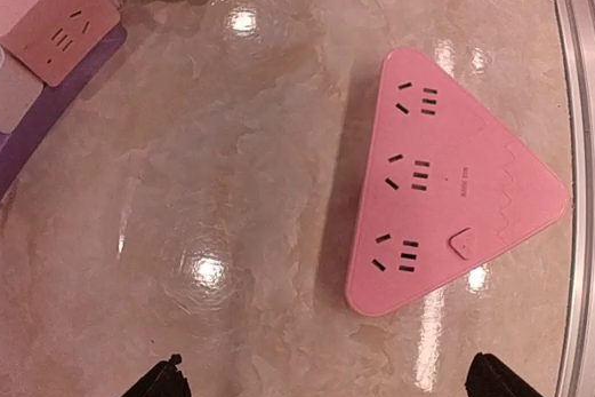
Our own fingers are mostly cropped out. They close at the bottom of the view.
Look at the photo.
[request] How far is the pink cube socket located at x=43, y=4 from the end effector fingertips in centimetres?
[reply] 19.8 centimeters
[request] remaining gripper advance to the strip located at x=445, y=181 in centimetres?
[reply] 11.9 centimeters
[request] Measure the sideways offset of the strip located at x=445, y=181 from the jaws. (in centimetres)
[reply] right 6.4 centimeters
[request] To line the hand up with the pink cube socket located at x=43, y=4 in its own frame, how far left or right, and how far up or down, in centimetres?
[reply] left 13.3 centimeters; up 9.8 centimeters
